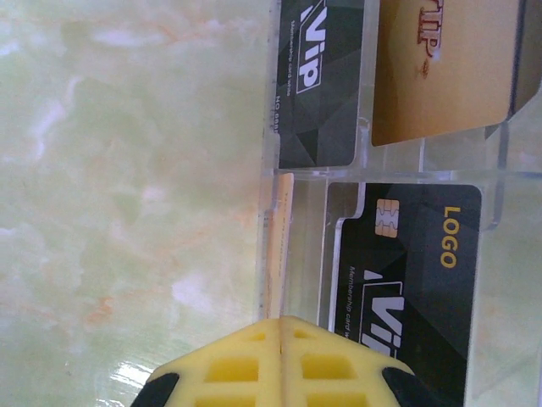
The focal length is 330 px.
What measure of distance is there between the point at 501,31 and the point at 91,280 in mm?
171

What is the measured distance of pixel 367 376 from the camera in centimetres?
6.1

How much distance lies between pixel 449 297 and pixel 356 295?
0.106ft

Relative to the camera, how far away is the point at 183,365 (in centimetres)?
6.6

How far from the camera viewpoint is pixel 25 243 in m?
0.148

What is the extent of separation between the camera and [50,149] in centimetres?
14.6

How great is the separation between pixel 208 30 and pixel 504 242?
0.532ft

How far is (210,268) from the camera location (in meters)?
0.149

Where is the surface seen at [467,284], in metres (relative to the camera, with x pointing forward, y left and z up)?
(0.078, -0.046, -0.019)

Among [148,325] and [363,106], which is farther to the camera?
[148,325]

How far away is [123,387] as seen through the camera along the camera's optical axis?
0.152 meters

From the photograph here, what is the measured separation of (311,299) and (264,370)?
7.3 centimetres

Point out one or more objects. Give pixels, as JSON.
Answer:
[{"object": "thin credit card", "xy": [280, 246]}, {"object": "clear slotted rack", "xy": [271, 212]}]

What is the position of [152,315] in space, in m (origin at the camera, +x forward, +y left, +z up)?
(0.150, 0.055, -0.051)

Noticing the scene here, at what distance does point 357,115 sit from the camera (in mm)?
99

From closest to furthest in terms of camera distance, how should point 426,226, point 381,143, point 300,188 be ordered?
point 426,226, point 381,143, point 300,188

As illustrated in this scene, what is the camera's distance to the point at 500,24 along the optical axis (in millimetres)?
75

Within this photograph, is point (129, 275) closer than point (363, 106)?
No
